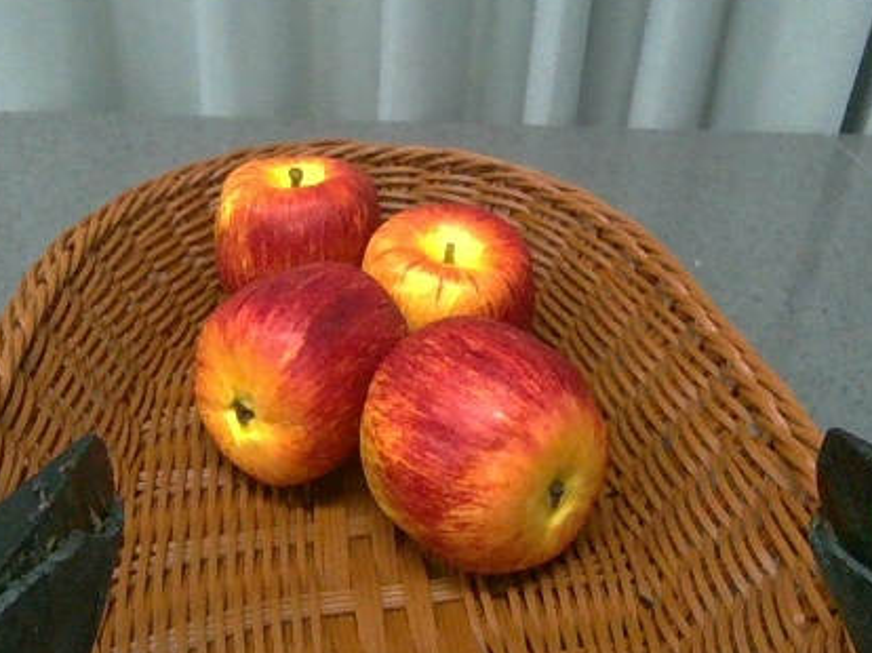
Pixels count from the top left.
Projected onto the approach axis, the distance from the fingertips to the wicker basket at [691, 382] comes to 14 cm.
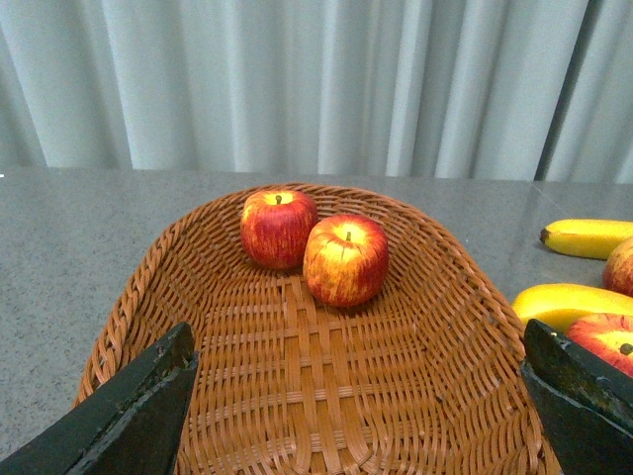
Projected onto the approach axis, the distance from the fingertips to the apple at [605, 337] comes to 12 cm.
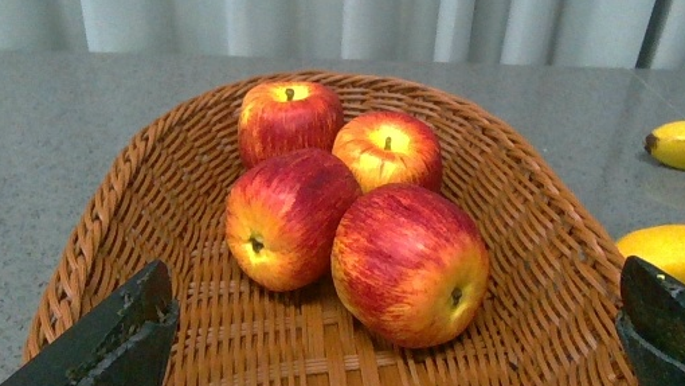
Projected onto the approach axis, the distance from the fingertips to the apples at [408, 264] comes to 9 cm.
